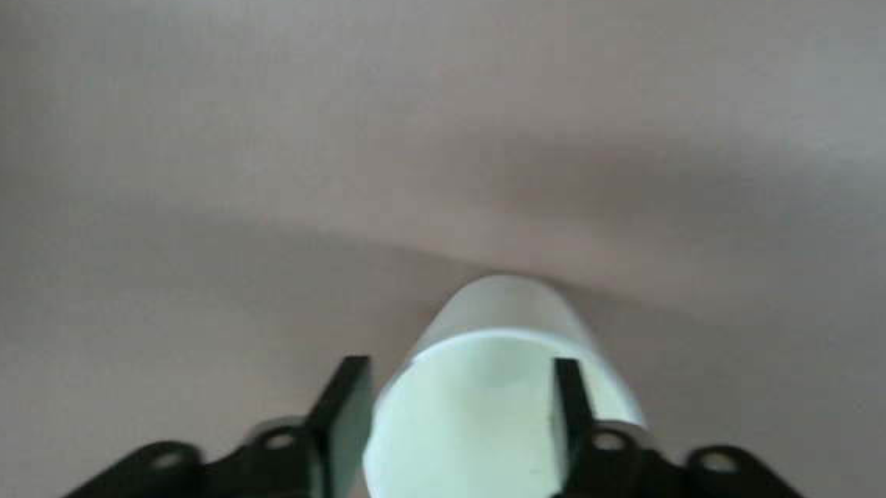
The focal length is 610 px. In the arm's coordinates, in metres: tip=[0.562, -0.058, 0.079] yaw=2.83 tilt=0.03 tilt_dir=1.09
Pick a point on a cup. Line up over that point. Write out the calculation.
Cup: at (458, 455)
Spot straight below the gripper: (473, 309)
Offset right in the picture: about -0.004 m
Offset up in the picture: about -0.039 m
Picture right, in the arm's axes = (cos(yaw), sin(yaw)) = (cos(2.83), sin(2.83)) = (-0.952, 0.307)
Picture up, in the arm's axes = (-sin(yaw), cos(yaw)) = (-0.307, -0.952)
Move = offset right * picture right + offset up * picture up = -0.004 * (-0.952, 0.307) + (-0.039) * (-0.307, -0.952) = (0.016, 0.036) m
Goal = tip + move = (0.562, -0.058) + (0.016, 0.036) = (0.578, -0.022) m
Length of the move = sqrt(0.016^2 + 0.036^2) = 0.039 m
Already lined up (within 0.02 m)? 0.039 >= 0.02, so no
